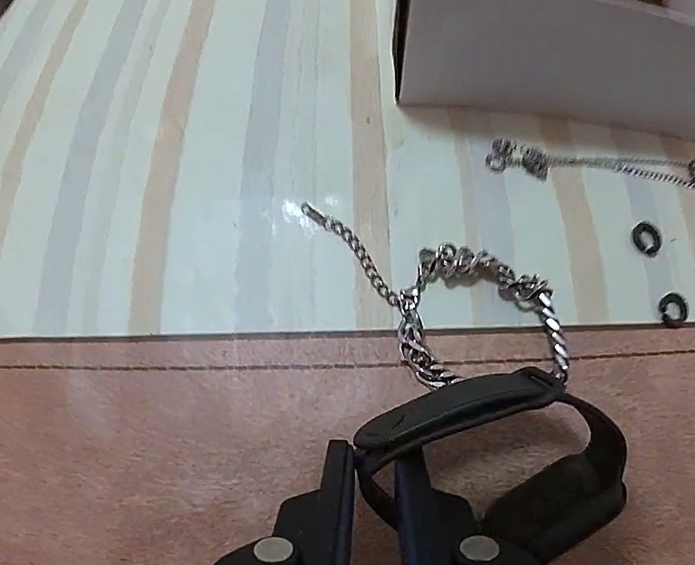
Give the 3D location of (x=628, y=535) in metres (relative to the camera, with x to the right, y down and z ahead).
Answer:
(0.099, 0.088, 0.136)

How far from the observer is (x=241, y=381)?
15.8 centimetres

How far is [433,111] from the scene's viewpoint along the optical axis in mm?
192

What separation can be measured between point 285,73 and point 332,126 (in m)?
0.038

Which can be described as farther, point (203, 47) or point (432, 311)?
point (203, 47)

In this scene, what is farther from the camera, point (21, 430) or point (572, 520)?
point (21, 430)

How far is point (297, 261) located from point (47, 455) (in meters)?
0.120

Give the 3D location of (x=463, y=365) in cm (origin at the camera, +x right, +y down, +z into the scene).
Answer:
(3.9, 2.7, 15.8)

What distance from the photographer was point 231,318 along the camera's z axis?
16.6cm

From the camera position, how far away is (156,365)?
16.1 centimetres

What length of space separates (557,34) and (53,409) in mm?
227

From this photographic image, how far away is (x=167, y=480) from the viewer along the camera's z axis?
148 millimetres

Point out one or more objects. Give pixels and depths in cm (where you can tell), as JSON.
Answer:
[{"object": "pink mat", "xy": [88, 463], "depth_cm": 14.9}, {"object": "striped table", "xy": [176, 102], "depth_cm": 19.8}, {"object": "white cardboard box", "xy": [591, 46], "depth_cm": 14.8}, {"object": "heavy silver chain", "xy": [472, 302]}, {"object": "black strap bracelet", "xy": [536, 463]}]

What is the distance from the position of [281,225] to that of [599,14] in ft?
0.447

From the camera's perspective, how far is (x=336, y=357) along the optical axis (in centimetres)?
16.0

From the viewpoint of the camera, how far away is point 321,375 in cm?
15.9

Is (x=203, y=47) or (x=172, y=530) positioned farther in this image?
(x=203, y=47)

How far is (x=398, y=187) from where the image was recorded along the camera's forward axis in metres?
0.181
